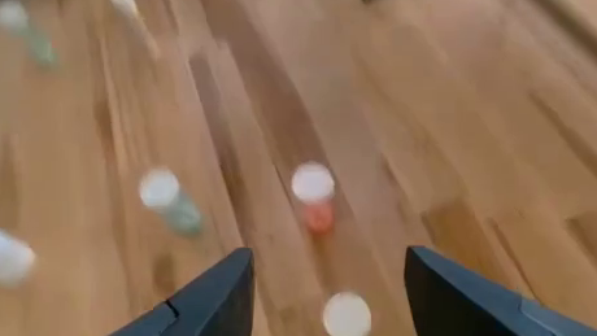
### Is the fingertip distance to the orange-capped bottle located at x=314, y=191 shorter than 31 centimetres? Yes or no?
yes

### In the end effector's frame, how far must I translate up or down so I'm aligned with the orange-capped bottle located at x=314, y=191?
3.9 centimetres down

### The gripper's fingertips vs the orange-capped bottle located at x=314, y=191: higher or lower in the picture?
lower

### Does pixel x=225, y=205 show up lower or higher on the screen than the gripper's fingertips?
higher

